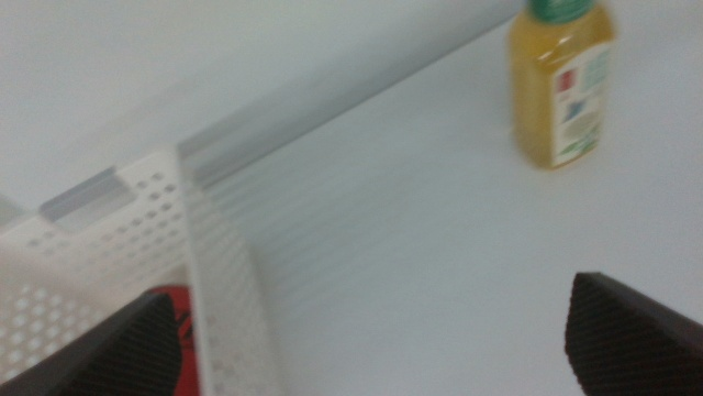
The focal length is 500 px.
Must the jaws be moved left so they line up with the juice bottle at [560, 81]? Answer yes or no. no
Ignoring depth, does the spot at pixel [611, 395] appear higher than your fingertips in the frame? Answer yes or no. no
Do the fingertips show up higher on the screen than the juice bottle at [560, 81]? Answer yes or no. no
